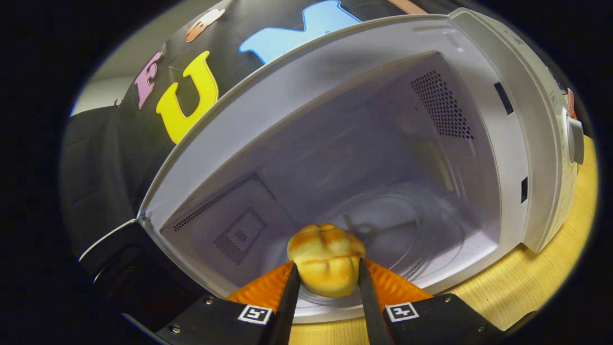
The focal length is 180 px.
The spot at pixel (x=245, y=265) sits 17.0 centimetres from the camera.
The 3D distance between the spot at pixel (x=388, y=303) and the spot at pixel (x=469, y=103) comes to 14.9 centimetres.
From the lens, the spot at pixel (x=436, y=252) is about 11.7 centimetres away.
